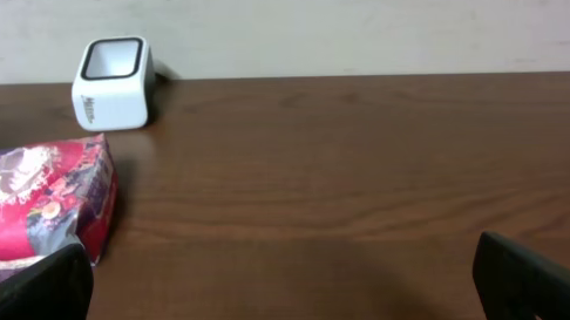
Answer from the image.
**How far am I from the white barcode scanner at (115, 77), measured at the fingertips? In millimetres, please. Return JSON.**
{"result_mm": 433}

